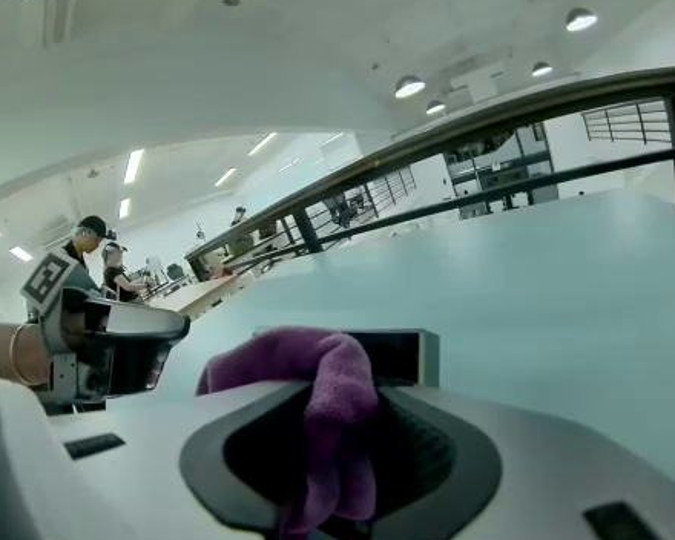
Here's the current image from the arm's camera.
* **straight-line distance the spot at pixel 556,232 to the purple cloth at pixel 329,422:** 47.0 cm
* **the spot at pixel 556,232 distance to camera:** 31.4 cm
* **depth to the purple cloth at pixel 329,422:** 8.3 cm
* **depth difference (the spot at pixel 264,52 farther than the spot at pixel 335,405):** 219.0 cm
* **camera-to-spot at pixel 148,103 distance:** 155.1 cm
